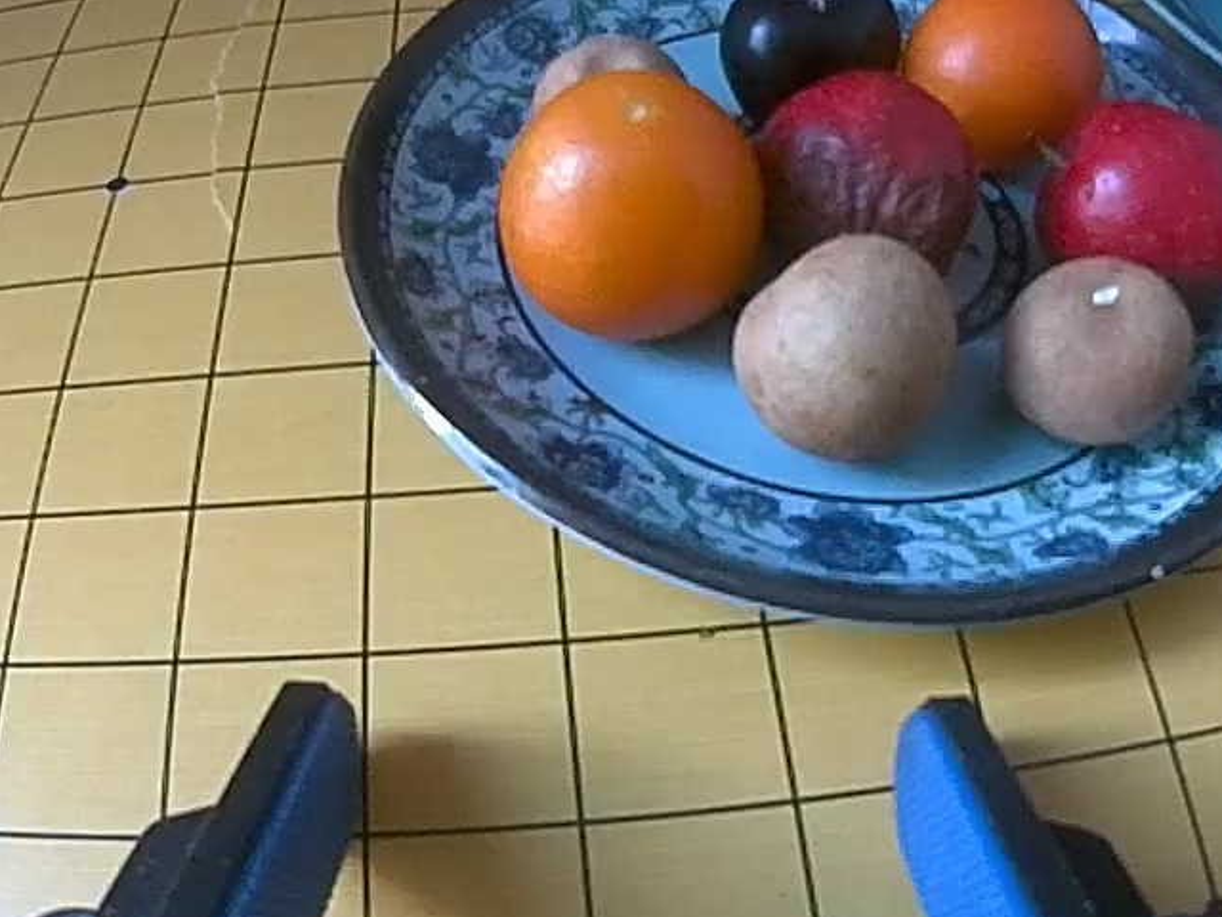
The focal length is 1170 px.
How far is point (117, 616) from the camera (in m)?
0.132
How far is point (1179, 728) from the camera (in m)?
0.124
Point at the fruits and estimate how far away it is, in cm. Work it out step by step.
Pixel: (842, 203)
Endpoints: (757, 155), (978, 178)
Size in pixels = √((978 − 757)² + (178 − 155)²) = 222 px
Actual size ≈ 2.9 cm
Distance = focal length × actual size ÷ size in pixels = 1170 × 2.9 ÷ 222 = 15.3 cm
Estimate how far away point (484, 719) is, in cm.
12.6
